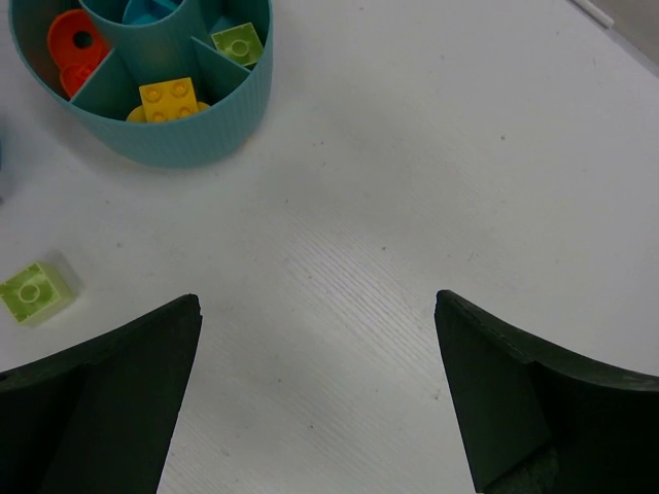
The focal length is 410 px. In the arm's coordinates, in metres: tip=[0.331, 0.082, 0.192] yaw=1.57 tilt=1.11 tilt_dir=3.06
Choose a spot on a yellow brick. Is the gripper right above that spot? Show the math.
Yellow brick: pixel (170, 100)
Going straight down, the gripper lands at: (292, 325)
Offset right in the picture ≈ -0.081 m
Offset up in the picture ≈ 0.132 m
Picture right, in the arm's axes = (cos(yaw), sin(yaw)) = (cos(1.57), sin(1.57)) = (0.001, 1.000)
Picture up, in the arm's axes = (-sin(yaw), cos(yaw)) = (-1.000, 0.001)
Move = offset right · picture right + offset up · picture up = -0.081 · (0.001, 1.000) + 0.132 · (-1.000, 0.001) = (-0.132, -0.081) m
Target = tip + move = (0.331, 0.082) + (-0.132, -0.081) = (0.199, 0.001) m
Distance to move = √((-0.132)² + (-0.081)²) = 0.155 m
Lined up (within 0.02 m)? 0.155 ≥ 0.02, so no
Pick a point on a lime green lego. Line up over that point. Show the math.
Lime green lego: pixel (35, 293)
Going straight down, the gripper lands at: (292, 325)
Offset right in the picture ≈ -0.175 m
Offset up in the picture ≈ 0.021 m
Picture right, in the arm's axes = (cos(yaw), sin(yaw)) = (cos(1.57), sin(1.57)) = (0.001, 1.000)
Picture up, in the arm's axes = (-sin(yaw), cos(yaw)) = (-1.000, 0.001)
Move = offset right · picture right + offset up · picture up = -0.175 · (0.001, 1.000) + 0.021 · (-1.000, 0.001) = (-0.021, -0.175) m
Target = tip + move = (0.331, 0.082) + (-0.021, -0.175) = (0.310, -0.093) m
Distance to move = √((-0.021)² + (-0.175)²) = 0.176 m
Lined up before the move (within 0.02 m)? 0.176 ≥ 0.02, so no
